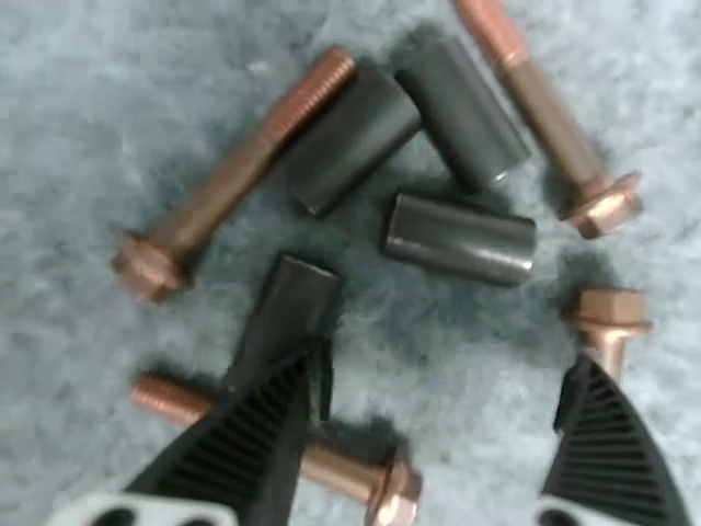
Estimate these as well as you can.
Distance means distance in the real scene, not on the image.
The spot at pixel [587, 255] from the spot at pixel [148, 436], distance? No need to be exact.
About 122 mm

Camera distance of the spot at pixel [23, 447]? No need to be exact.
About 125 mm

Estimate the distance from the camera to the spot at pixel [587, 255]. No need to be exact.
About 128 mm

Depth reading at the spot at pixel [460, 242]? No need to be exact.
About 114 mm

